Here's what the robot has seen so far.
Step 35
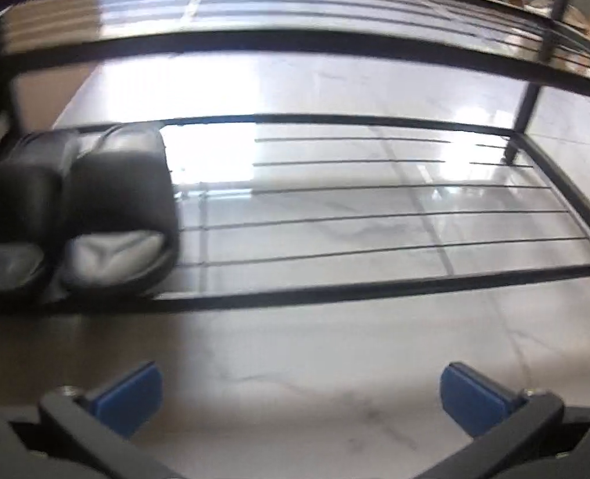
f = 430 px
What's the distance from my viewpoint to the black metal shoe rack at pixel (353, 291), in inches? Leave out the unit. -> 13.9
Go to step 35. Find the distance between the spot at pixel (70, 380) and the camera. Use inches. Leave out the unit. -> 12.4
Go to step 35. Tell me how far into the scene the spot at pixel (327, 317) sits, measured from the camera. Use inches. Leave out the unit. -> 15.5
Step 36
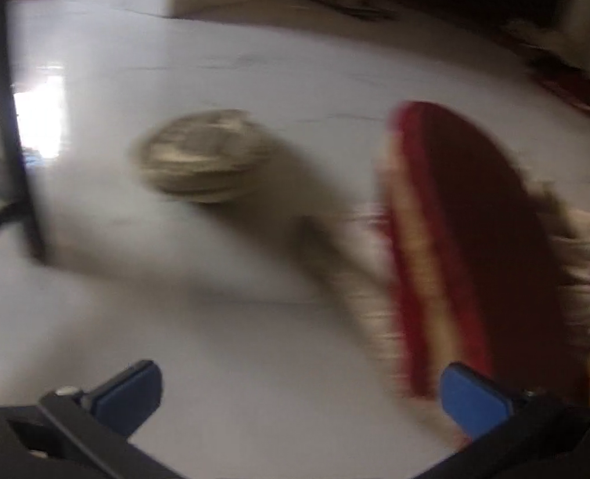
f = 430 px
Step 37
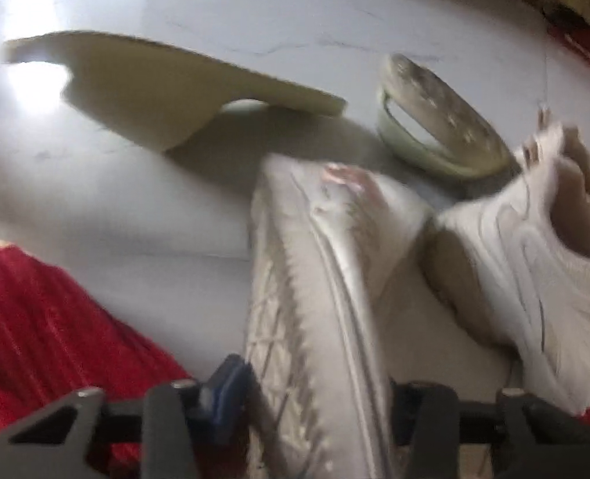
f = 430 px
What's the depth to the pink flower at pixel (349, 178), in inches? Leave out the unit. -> 7.8
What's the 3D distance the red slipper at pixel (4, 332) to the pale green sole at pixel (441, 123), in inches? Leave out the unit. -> 9.4
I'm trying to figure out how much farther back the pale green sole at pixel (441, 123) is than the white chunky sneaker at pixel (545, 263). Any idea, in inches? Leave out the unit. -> 1.3
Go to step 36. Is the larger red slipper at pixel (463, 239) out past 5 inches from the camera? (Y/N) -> Y
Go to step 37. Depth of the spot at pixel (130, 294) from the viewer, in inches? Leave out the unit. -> 8.4
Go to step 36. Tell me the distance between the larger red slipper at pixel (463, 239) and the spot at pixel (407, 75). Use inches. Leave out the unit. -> 27.1
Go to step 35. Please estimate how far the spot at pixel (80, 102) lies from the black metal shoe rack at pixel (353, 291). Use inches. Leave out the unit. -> 25.3
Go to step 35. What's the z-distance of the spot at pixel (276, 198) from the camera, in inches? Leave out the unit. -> 20.3
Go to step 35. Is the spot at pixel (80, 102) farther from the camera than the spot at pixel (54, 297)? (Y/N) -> Y
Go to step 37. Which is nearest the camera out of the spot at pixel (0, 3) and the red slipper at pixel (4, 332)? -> red slipper at pixel (4, 332)
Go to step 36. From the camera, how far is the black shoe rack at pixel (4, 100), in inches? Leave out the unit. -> 8.4
